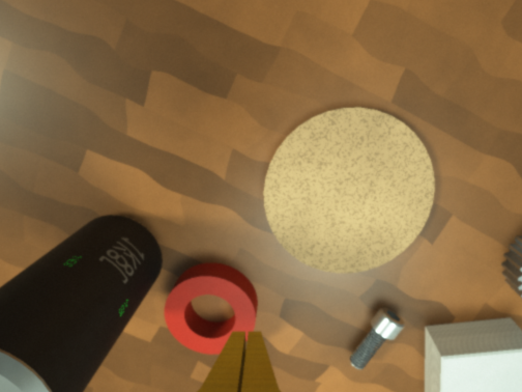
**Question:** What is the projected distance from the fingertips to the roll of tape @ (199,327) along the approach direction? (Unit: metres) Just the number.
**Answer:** 0.099

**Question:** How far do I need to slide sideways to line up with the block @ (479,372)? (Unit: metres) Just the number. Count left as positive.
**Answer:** -0.133

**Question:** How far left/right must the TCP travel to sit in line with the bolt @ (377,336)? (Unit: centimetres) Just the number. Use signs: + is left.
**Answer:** -7.6

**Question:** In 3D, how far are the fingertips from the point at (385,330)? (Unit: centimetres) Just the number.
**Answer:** 13.2

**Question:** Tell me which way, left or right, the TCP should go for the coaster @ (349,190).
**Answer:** right

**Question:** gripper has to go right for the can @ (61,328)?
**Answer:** no

